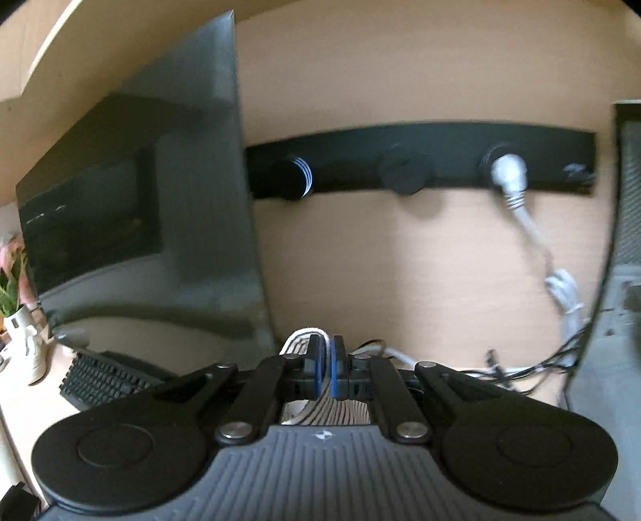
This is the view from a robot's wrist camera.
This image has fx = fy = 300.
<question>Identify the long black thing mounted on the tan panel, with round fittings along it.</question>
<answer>It is a power strip with a white plug in it.</answer>
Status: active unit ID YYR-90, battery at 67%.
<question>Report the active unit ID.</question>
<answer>The unit ID is YYR-90.</answer>
<question>Which is nearer to us in this shot, the spot at pixel (277, 113) or the spot at pixel (575, 187)?</question>
<answer>The spot at pixel (575, 187)</answer>
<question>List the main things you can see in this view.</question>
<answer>I can see a dark screen, a keyboard, a black power strip with a white plug, some cables, a potted plant and the black gripper.</answer>
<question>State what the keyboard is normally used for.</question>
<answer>A keyboard is used for typing text and commands into a computer.</answer>
